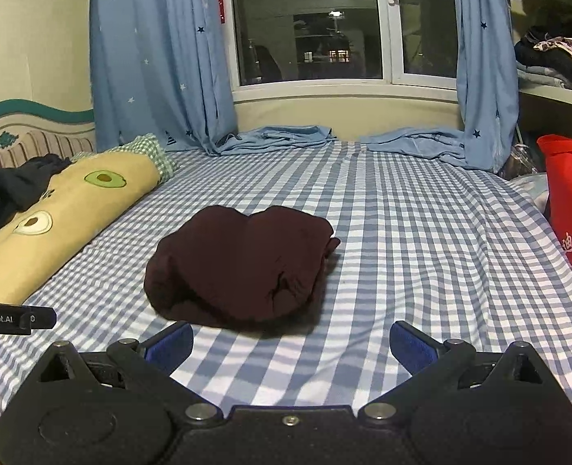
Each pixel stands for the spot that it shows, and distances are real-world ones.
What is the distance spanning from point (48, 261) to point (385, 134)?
4.524 ft

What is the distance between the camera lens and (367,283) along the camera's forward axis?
1.532ft

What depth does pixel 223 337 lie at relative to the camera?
1.276ft

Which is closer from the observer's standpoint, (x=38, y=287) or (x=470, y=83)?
(x=38, y=287)

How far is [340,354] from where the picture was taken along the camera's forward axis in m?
0.341

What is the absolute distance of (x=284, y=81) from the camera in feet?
4.694

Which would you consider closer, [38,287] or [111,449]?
[111,449]

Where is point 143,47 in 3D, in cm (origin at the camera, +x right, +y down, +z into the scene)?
(-76.6, -101.0, 129.4)

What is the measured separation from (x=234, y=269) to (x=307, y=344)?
0.476 ft

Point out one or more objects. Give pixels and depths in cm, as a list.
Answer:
- dark maroon garment (238,268): 42.9 cm
- checked bed (430,254): 52.2 cm

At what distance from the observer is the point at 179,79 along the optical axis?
128.5 centimetres

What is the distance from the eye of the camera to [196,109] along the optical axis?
1.322m

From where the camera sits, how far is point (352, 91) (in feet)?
4.307

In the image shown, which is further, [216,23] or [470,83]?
[216,23]

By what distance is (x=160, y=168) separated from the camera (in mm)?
1072

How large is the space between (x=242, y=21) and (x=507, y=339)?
174.1 cm

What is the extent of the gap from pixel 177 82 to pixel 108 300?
1264 millimetres

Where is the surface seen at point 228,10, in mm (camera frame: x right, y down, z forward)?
(-307, -1177, 1278)
